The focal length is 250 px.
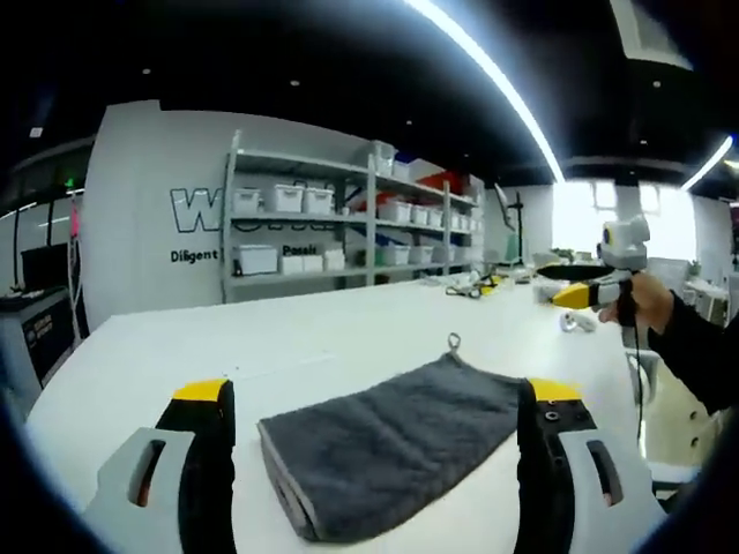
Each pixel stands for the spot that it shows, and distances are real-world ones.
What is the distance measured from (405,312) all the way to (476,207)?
13.690 ft

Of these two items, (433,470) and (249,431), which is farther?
(249,431)

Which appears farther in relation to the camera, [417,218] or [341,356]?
[417,218]

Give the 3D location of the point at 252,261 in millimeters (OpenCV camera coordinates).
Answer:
(-1114, -141, 2052)

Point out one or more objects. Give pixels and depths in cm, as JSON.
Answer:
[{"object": "folded grey towel", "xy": [387, 443], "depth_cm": 20.5}, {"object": "table", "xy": [289, 335], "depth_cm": 57.5}]

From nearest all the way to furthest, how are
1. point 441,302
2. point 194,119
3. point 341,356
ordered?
point 341,356
point 441,302
point 194,119

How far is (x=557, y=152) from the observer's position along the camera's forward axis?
3.015 meters

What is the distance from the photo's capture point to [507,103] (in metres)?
2.125

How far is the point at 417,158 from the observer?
368.1 centimetres

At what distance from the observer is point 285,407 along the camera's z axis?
0.291 m

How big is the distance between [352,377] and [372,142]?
284.2 centimetres

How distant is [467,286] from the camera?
1041 millimetres

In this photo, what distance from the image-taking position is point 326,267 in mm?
2564

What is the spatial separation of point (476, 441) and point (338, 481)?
14.5cm

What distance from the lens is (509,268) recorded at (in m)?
1.619

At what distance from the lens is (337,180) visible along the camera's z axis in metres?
2.770

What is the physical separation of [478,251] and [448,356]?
444.1 cm

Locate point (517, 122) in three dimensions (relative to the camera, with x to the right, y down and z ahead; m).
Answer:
(2.039, -2.176, 2.508)
